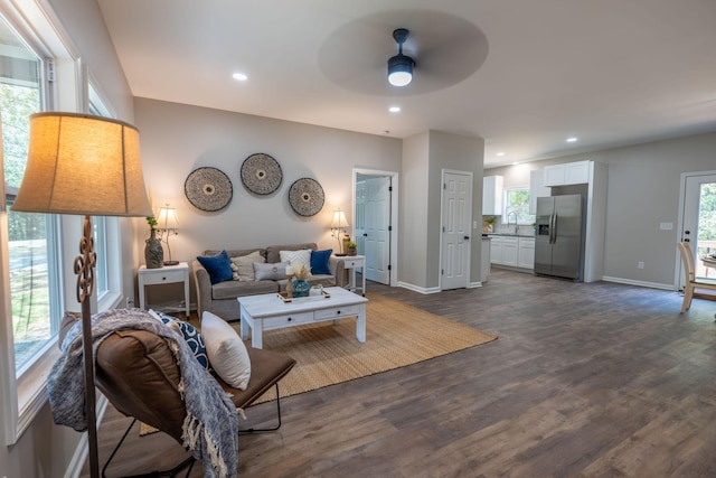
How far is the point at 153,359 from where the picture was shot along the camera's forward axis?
3.67 ft

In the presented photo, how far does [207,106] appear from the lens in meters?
4.21

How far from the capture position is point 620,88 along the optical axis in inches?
135

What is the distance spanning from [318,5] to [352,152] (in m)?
3.15

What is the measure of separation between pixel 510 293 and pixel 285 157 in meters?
4.22

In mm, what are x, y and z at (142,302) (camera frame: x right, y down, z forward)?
(-2297, 680, 3398)

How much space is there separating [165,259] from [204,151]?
1.49 m

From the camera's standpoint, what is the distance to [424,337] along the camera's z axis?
3342 millimetres

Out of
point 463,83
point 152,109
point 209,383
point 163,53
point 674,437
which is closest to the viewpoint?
point 209,383

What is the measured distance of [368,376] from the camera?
99.9 inches

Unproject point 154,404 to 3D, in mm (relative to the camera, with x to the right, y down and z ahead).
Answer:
(-737, 601, 1157)

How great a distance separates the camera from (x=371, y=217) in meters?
6.31

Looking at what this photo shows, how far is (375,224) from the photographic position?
20.4 feet

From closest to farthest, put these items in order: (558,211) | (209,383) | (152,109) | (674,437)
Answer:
(209,383) < (674,437) < (152,109) < (558,211)

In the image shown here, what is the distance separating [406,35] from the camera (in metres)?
2.46

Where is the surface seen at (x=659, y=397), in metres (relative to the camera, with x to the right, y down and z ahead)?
(2.13, 1.12, 2.25)

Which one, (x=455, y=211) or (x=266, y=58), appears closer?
(x=266, y=58)

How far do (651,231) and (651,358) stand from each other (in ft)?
13.3

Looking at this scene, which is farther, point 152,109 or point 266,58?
point 152,109

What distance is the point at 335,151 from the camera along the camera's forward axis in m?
5.14

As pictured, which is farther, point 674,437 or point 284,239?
point 284,239

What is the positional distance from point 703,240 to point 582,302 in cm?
248

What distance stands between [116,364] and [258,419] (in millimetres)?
1200
